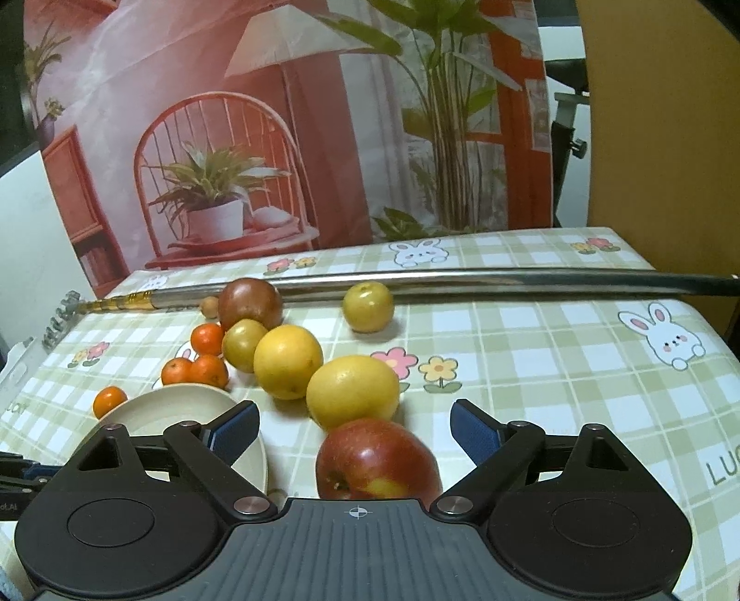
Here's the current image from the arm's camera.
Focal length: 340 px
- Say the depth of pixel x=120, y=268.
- Pixel x=120, y=268 sits about 30.3 in away.
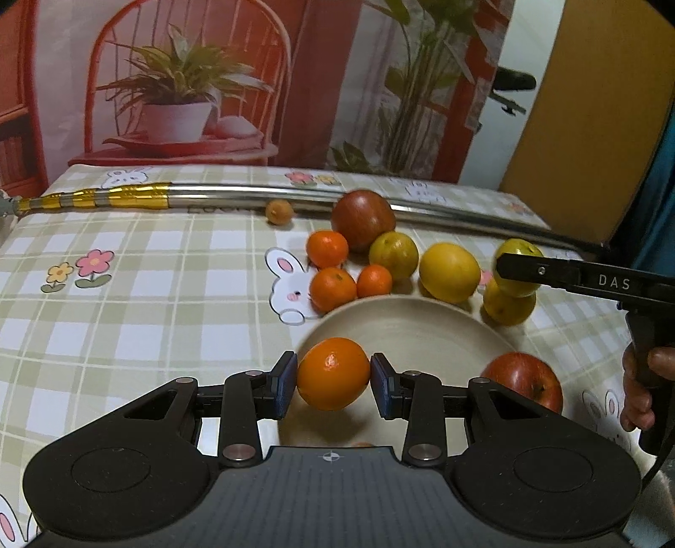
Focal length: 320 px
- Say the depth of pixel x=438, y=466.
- Pixel x=438, y=466 sits about 2.2 in away.
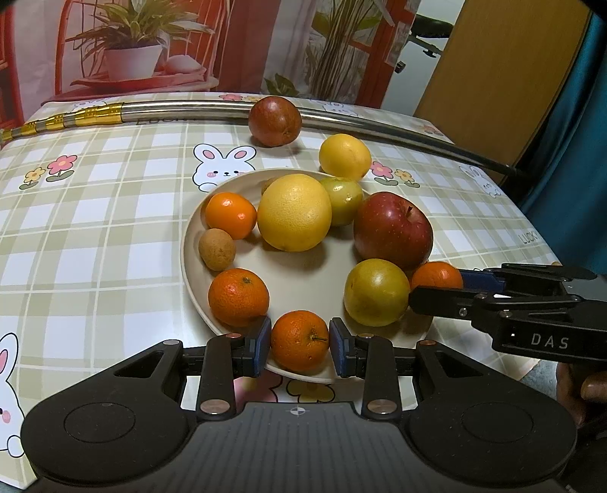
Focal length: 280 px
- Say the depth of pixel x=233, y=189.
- Pixel x=233, y=189 sits about 9.1 in away.
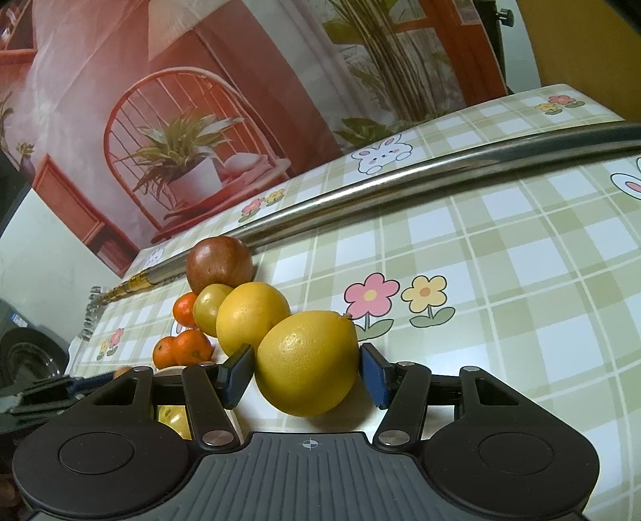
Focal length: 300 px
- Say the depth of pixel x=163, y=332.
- Pixel x=163, y=332 sits about 13.0 in away.
